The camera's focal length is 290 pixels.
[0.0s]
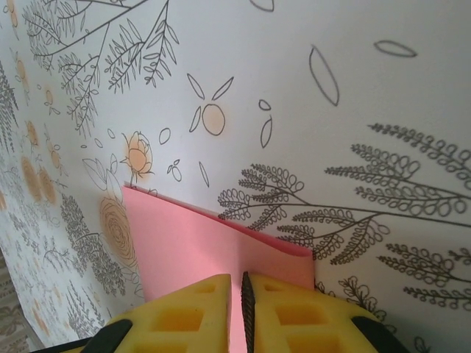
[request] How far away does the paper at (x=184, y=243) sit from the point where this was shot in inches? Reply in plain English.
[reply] Approximately 4.4 inches.
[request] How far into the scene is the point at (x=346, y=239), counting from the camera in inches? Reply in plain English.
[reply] The point at (x=346, y=239) sits about 2.6 inches away.
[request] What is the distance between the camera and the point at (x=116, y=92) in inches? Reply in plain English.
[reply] I'd say 4.5 inches.
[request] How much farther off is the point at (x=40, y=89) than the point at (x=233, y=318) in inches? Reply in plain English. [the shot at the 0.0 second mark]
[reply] Something like 2.6 inches.
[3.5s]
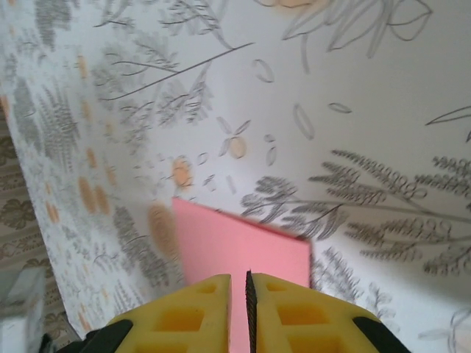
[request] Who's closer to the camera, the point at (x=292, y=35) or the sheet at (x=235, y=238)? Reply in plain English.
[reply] The point at (x=292, y=35) is nearer.
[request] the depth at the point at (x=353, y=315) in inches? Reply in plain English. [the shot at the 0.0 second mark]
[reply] Approximately 2.5 inches.
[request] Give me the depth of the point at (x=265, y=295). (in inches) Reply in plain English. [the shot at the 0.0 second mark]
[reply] Roughly 2.9 inches from the viewpoint.
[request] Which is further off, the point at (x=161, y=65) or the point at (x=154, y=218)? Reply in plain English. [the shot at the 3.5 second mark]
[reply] the point at (x=154, y=218)
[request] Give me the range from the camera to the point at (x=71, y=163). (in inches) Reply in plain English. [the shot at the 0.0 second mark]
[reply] 6.6 inches or so.
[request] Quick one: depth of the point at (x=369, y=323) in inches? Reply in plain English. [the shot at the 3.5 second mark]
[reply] About 2.4 inches.
